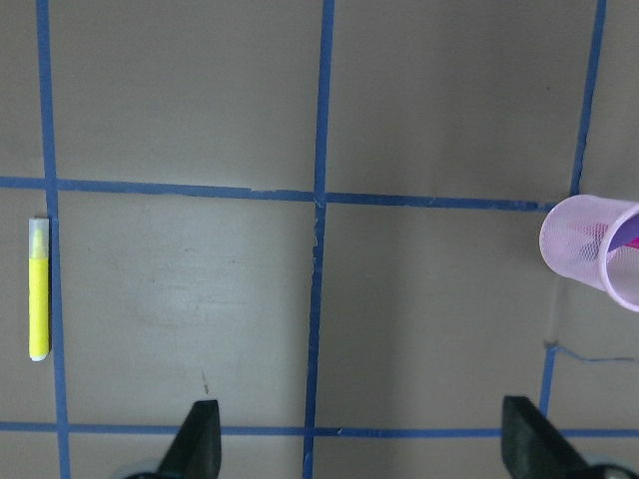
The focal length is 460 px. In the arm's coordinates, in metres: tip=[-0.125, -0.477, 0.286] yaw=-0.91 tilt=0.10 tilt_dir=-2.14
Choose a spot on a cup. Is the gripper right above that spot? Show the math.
Cup: at (588, 245)
Where the gripper would land: (324, 240)
Error right in the image ≈ 0.218 m
Error up in the image ≈ 0.005 m
Image right, in the arm's axes = (cos(yaw), sin(yaw)) = (cos(-0.91), sin(-0.91)) = (0.614, -0.790)
Image up, in the arm's axes = (-sin(yaw), cos(yaw)) = (0.790, 0.614)
Move = error right * image right + error up * image up = 0.218 * (0.614, -0.790) + 0.005 * (0.790, 0.614) = (0.138, -0.169) m
New position = tip + move = (-0.125, -0.477) + (0.138, -0.169) = (0.013, -0.646) m
Length of the move = sqrt(0.138^2 + (-0.169)^2) = 0.218 m
Lined up (within 0.02 m)? 0.218 >= 0.02, so no
